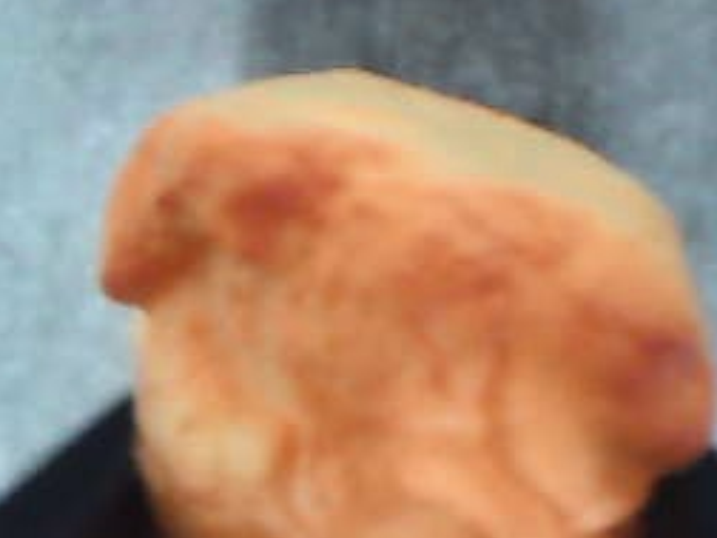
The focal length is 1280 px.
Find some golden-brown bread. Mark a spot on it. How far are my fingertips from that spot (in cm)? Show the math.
Where the fingertips would meet: at (388, 409), depth ≈ 12.3 cm
Golden-brown bread: at (428, 374), depth ≈ 8.4 cm
Ahead = object depth − fingertip depth = 8.4 − 12.3 = -3.9 cm
Right of the fingertips ≈ 0.2 cm
Down from the fingertips ≈ -1.2 cm
Straight-line distance = √(ahead² + right² + down²) = √((-3.9)² + 0.2² + (-1.2)²) = 4.1 cm
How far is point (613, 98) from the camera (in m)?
0.129
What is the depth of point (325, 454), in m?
0.085
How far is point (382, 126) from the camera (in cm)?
9.7
